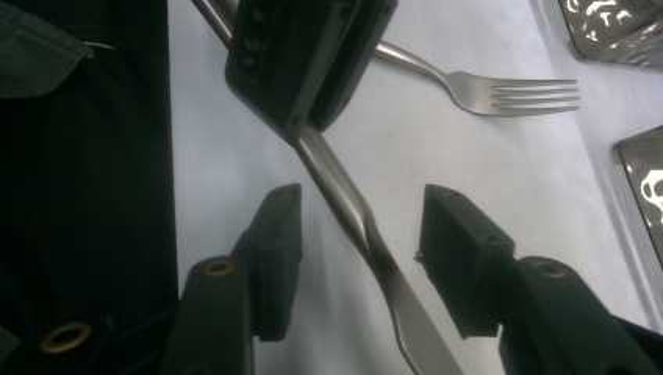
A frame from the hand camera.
The range from the camera to the spot at pixel 405,164 is 150 mm.
Measured from the camera, the knife at pixel 368,235 is 93 mm away.
The depth of the spot at pixel 476,116 is 175 mm.
From the lens, the spot at pixel 646,85 is about 246 mm away.
The spot at pixel 590,125 is more remote from the camera than the spot at pixel 144,307 by 112 mm.
